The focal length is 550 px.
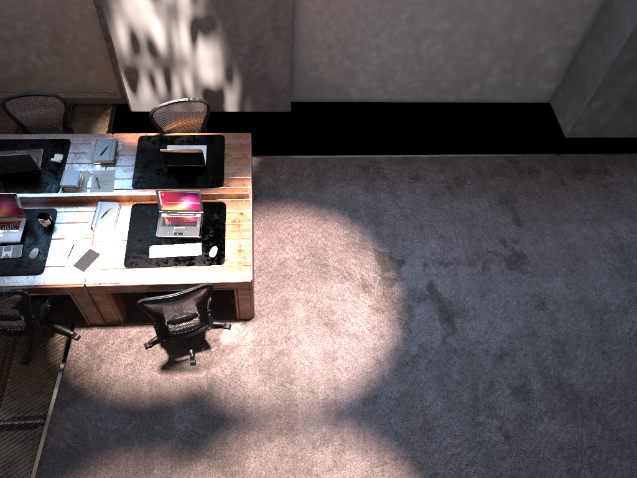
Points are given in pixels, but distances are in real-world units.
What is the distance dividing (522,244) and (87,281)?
14.4 ft

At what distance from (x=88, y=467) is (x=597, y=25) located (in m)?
6.87

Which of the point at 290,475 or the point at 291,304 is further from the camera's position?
the point at 291,304

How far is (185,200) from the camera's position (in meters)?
4.89

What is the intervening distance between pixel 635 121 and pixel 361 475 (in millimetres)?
5458

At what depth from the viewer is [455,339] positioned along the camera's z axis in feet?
17.4

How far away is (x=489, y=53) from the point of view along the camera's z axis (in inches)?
261

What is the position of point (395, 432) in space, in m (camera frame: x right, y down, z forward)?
(0.67, 1.67, 4.76)

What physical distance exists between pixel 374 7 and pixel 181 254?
3445 mm

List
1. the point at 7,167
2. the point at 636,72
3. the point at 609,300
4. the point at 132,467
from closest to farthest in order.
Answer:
the point at 132,467, the point at 7,167, the point at 609,300, the point at 636,72

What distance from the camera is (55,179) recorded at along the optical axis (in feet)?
16.8

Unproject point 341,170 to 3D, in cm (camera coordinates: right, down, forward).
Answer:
(27, -80, 642)

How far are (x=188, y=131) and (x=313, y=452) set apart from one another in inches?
132

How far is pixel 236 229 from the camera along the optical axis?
16.3 ft

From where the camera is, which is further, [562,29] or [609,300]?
[562,29]

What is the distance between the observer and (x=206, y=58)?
19.7 feet

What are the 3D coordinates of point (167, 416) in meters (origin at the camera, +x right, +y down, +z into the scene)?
(-1.29, 1.52, 4.71)

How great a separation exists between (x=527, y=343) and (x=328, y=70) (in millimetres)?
3826

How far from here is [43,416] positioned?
4652mm

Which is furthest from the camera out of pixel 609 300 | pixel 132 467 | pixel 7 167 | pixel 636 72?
pixel 636 72

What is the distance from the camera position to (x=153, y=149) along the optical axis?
5.42m

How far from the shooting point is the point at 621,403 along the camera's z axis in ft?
16.6

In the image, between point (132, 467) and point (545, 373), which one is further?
point (545, 373)
